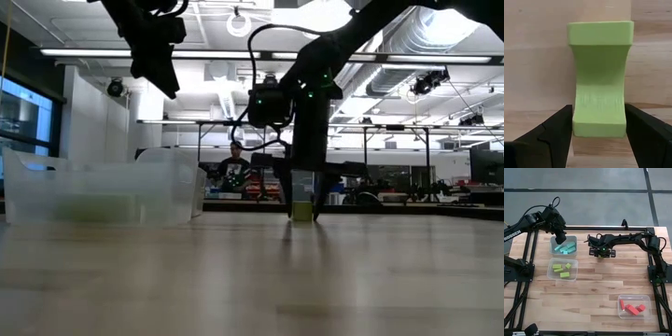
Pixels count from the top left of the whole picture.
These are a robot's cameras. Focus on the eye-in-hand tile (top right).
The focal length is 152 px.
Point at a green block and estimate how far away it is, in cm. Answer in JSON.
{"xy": [600, 93], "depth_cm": 9.0}
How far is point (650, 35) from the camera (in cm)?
9.2
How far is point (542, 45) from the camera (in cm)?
9.8
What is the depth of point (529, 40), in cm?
9.8
